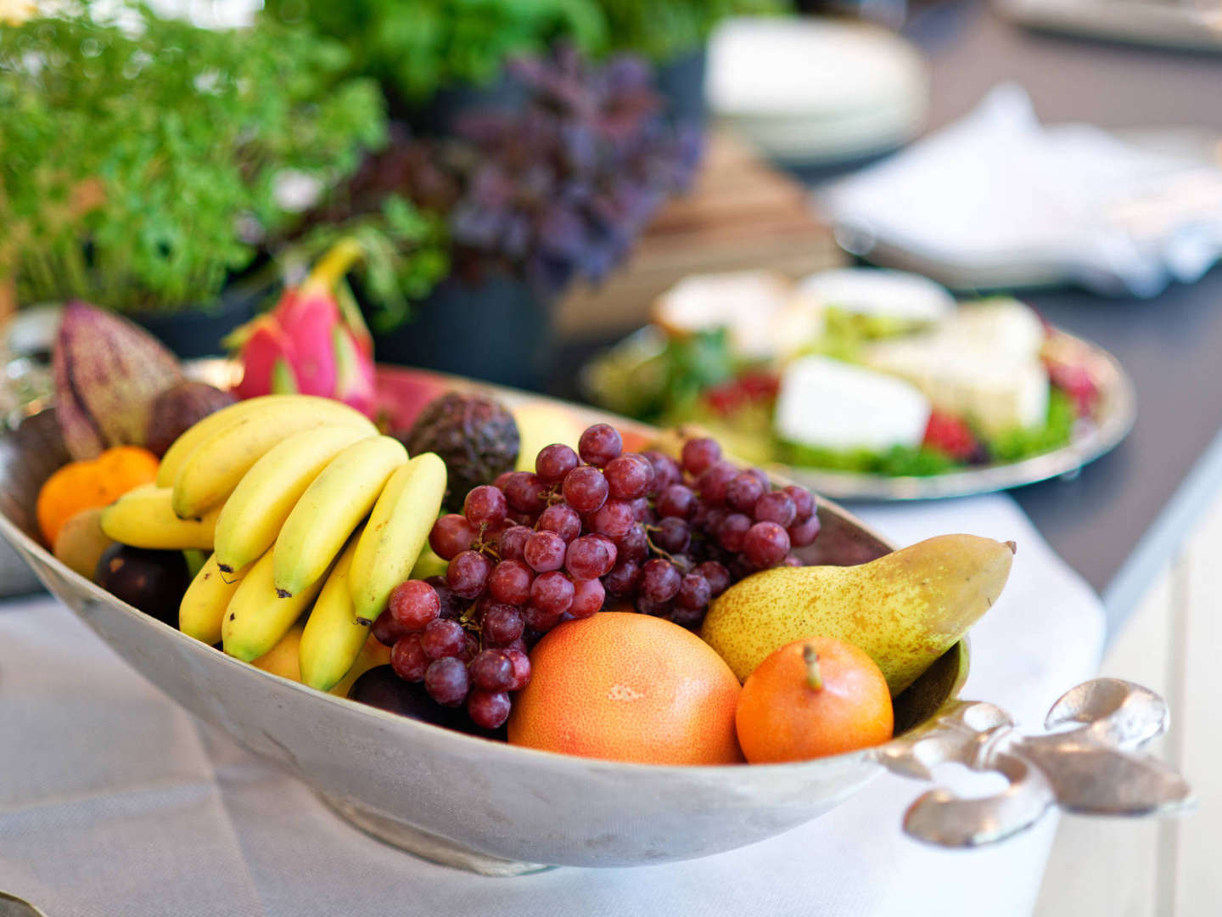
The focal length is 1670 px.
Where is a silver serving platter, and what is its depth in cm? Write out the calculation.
Location: (985, 475)
Endpoints: (589, 396), (1132, 425)
Span in pixels = √((1132 − 589)² + (425 − 396)²) = 544 px
Actual span ≈ 35.7 cm
Distance = focal length × actual span ÷ span in pixels = 1670 × 35.7 ÷ 544 = 109.6 cm
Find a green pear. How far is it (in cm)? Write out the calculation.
Location: (866, 605)
Endpoints: (700, 632), (1003, 583)
Span in pixels = √((1003 − 700)² + (632 − 583)²) = 307 px
Actual span ≈ 12.6 cm
Distance = focal length × actual span ÷ span in pixels = 1670 × 12.6 ÷ 307 = 68.5 cm
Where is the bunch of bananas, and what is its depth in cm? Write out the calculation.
Location: (288, 525)
Endpoints: (102, 517), (427, 535)
Span in pixels = √((427 − 102)² + (535 − 517)²) = 325 px
Actual span ≈ 13.5 cm
Distance = focal length × actual span ÷ span in pixels = 1670 × 13.5 ÷ 325 = 69.4 cm
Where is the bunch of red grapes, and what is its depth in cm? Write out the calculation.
Location: (583, 559)
Endpoints: (382, 639), (803, 489)
Span in pixels = √((803 − 382)² + (639 − 489)²) = 447 px
Actual span ≈ 18.4 cm
Distance = focal length × actual span ÷ span in pixels = 1670 × 18.4 ÷ 447 = 68.7 cm
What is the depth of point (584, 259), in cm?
110.9
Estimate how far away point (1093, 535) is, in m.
1.048
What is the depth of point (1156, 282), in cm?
141.7
